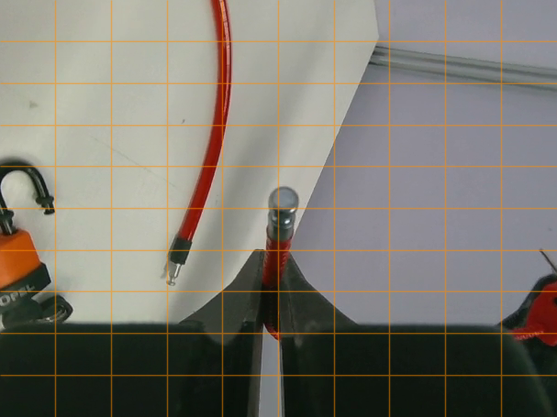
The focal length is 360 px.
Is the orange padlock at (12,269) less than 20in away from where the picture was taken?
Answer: Yes
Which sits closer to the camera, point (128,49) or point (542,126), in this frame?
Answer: Point (128,49)
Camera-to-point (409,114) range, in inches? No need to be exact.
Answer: About 27in
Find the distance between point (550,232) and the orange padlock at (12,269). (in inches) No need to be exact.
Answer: About 27in
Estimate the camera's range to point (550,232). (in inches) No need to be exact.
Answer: About 22in
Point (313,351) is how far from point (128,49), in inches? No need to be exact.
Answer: About 11in
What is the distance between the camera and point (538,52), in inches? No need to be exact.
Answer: About 23in
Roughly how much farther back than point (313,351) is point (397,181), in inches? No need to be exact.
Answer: About 25in
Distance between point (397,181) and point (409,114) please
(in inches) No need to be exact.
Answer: About 6in
